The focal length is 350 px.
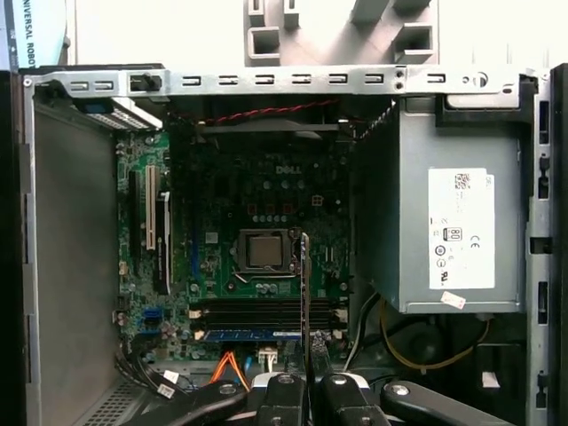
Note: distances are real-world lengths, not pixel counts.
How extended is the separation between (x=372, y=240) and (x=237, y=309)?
157 mm

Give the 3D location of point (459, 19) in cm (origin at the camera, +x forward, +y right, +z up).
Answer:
(37.3, 18.9, 21.3)

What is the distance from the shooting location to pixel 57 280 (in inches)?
11.02

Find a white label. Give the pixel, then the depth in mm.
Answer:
[461,229], 226 mm

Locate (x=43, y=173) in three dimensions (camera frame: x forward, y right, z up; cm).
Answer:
(26.5, -18.2, 3.4)

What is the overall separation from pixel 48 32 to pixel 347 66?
1.042ft

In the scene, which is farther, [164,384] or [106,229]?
[106,229]

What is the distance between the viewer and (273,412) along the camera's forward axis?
3.70 inches

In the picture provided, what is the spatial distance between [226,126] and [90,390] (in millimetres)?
277

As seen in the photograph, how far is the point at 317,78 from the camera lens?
0.210 metres

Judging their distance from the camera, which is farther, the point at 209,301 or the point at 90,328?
the point at 209,301

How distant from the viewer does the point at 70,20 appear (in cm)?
37.9

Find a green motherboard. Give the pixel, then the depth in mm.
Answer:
[222,205], 369 mm

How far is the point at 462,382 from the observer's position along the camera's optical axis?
33.2 cm

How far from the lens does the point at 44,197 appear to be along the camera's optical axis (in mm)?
266

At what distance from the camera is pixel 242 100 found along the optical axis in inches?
8.70

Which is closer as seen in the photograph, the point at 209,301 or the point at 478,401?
the point at 478,401

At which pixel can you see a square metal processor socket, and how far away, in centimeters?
(263, 252), 36.5 centimeters

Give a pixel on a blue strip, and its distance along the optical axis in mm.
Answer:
(244, 335), 351 mm

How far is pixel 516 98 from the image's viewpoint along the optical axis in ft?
0.694

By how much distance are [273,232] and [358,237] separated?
89 millimetres
